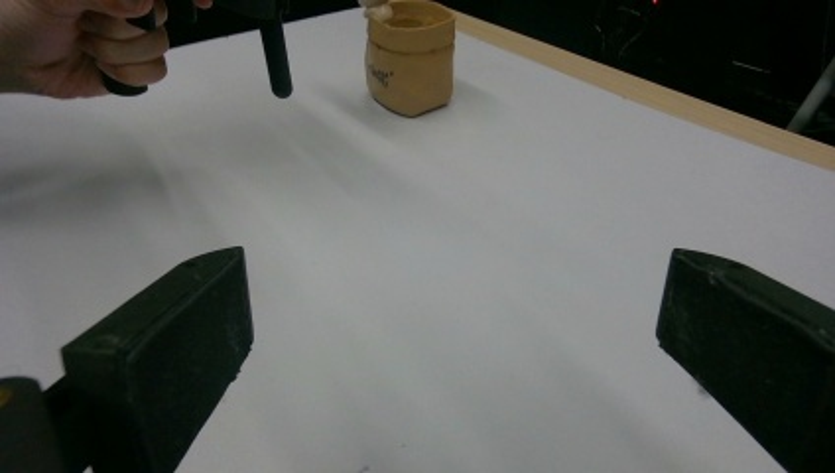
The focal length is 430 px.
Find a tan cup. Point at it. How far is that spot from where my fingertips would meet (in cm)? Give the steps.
Where the fingertips would meet: at (450, 269), depth ≈ 11.2 cm
Tan cup: at (410, 50), depth ≈ 33.4 cm
Forward = object depth - fingertip depth = 33.4 - 11.2 = 22.2 cm
Right of the fingertips ≈ -1.3 cm
Down from the fingertips ≈ -15.5 cm
Distance = √(forward² + right² + down²) = √(22.2² + (-1.3)² + (-15.5)²) = 27.1 cm
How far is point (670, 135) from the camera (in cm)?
35.0
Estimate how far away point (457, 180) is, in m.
0.311
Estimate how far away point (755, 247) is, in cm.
25.5
